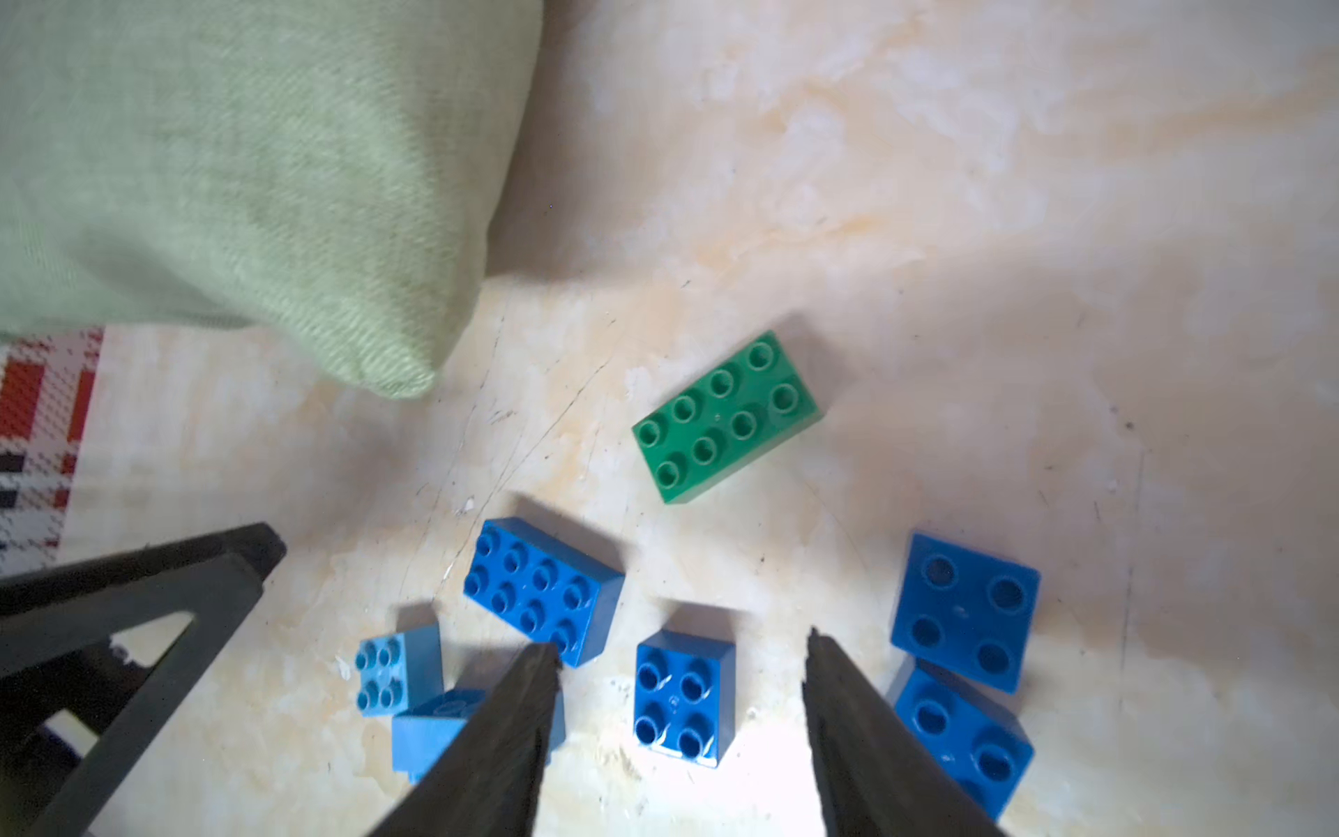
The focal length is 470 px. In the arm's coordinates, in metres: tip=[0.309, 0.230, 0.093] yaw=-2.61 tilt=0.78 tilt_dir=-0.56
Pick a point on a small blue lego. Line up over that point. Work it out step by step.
Small blue lego: at (969, 594)
Spot straight below the gripper: (771, 612)
Gap right in the image ~ 0.060 m
Gap up in the image ~ 0.011 m
Image right, in the arm's axes = (cos(yaw), sin(yaw)) = (cos(-2.61), sin(-2.61)) = (-0.862, -0.507)
Image up, in the arm's axes = (-sin(yaw), cos(yaw)) = (0.507, -0.862)
Move = gap right * image right + gap up * image up = 0.060 * (-0.862, -0.507) + 0.011 * (0.507, -0.862) = (-0.046, -0.040) m
New position = tip + move = (0.309, 0.230) + (-0.046, -0.040) = (0.263, 0.190) m
Length of the move = sqrt((-0.046)**2 + (-0.040)**2) = 0.061 m
Already lined up (within 0.02 m)? 0.061 >= 0.02, so no
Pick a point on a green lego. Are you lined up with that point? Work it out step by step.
Green lego: at (746, 405)
Spot straight below the gripper: (771, 612)
Gap right in the image ~ -0.001 m
Gap up in the image ~ 0.067 m
Image right, in the arm's axes = (cos(yaw), sin(yaw)) = (cos(-2.61), sin(-2.61)) = (-0.862, -0.507)
Image up, in the arm's axes = (-sin(yaw), cos(yaw)) = (0.507, -0.862)
Move = gap right * image right + gap up * image up = -0.001 * (-0.862, -0.507) + 0.067 * (0.507, -0.862) = (0.035, -0.057) m
New position = tip + move = (0.309, 0.230) + (0.035, -0.057) = (0.344, 0.173) m
Length of the move = sqrt(0.035**2 + (-0.057)**2) = 0.067 m
Lined up (within 0.02 m)? 0.067 >= 0.02, so no
